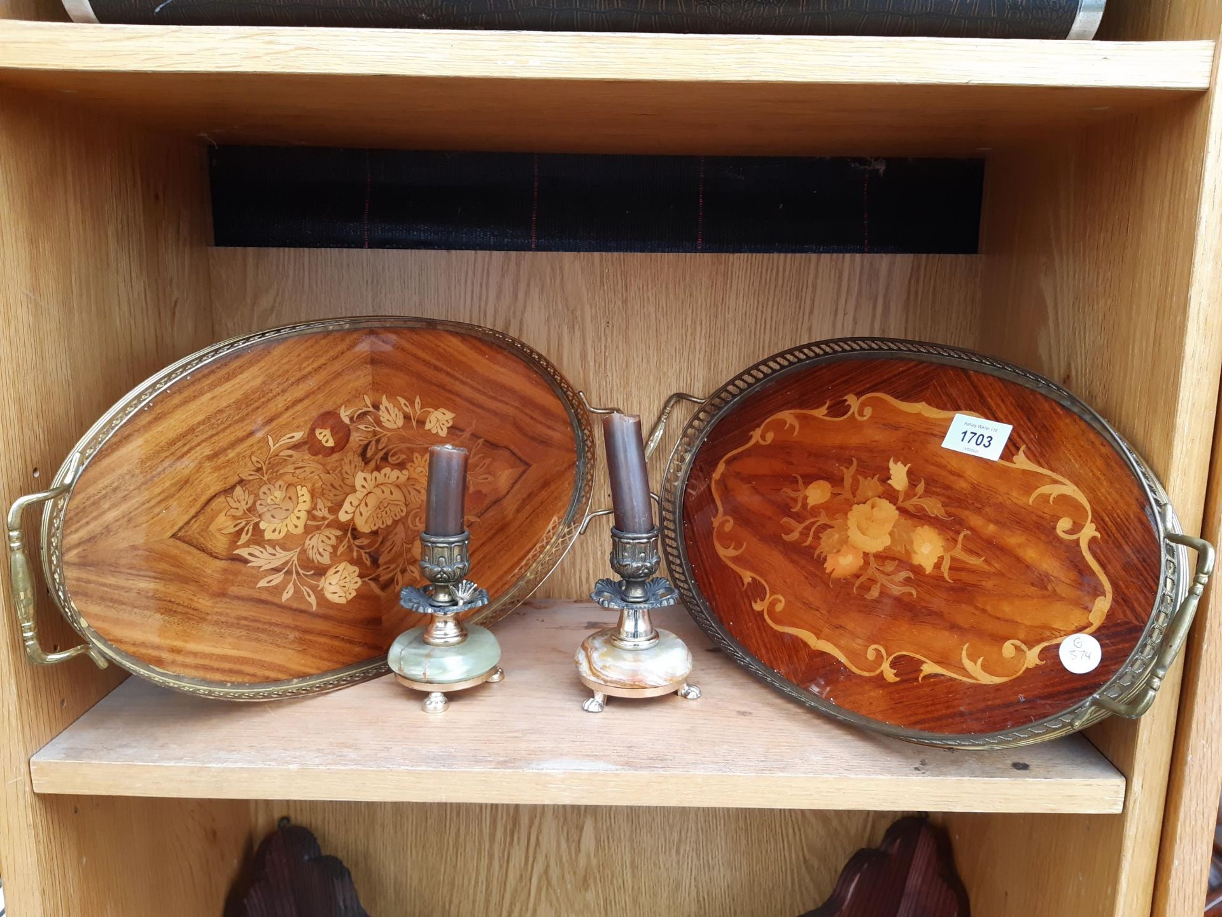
**Question:** I'm curious how long the brass candle holder at column 445, row 633 is. (in mm) Roughly is fine.
**Answer:** 126 millimetres.

**Question:** Before I go further, how long is the brown candle at column 627, row 474 in mm? Roughly is fine.
**Answer:** 83 millimetres.

**Question:** Is the brown candle at column 627, row 474's width under 13 millimetres? Reply YES or NO.
**Answer:** NO.

**Question:** How far are the brown candle at column 627, row 474 and the wooden serving tray at column 307, row 499 from each other in mm? Roughly is fine.
**Answer:** 240 millimetres.

**Question:** Need the wooden shelf at column 551, row 749's length. (in mm) Roughly is fine.
**Answer:** 714 millimetres.

**Question:** For my lab report, what is the width of the brass candle holder at column 445, row 633 in mm? Roughly is fine.
**Answer:** 64 millimetres.

